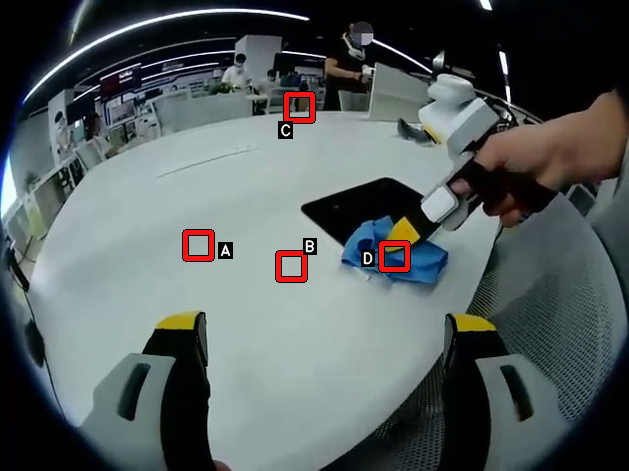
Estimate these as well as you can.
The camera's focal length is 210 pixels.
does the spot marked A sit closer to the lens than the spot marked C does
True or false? True
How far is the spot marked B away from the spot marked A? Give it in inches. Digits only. 5.3
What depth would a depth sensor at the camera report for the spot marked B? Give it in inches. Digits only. 9.3
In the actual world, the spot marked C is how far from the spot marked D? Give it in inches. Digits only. 147.2
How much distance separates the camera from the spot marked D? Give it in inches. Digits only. 8.6
